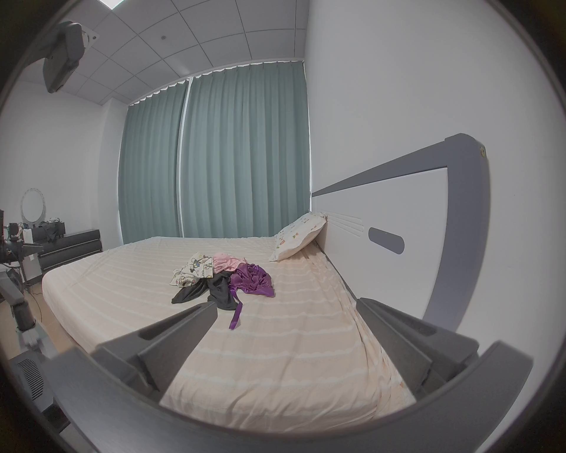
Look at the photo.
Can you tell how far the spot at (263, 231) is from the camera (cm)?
195.3
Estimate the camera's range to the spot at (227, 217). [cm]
193.2
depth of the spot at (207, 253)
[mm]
1086
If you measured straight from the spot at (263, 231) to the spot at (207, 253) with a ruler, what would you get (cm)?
93.7
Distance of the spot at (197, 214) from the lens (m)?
1.936
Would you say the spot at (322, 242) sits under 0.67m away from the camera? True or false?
false
